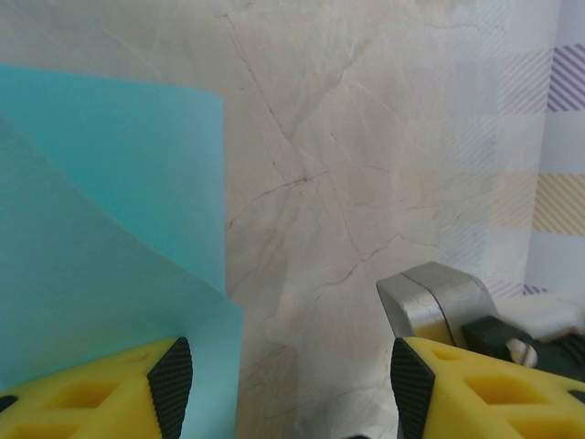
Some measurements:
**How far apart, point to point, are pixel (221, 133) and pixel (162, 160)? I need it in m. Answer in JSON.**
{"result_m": 0.020}

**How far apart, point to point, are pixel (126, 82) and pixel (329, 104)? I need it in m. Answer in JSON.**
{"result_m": 0.077}

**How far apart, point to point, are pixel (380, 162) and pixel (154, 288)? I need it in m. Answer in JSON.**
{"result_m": 0.120}

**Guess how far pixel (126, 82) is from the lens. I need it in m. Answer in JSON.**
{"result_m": 0.082}

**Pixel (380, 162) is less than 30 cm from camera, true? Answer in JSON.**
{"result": true}

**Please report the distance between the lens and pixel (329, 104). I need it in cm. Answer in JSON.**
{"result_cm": 13.7}

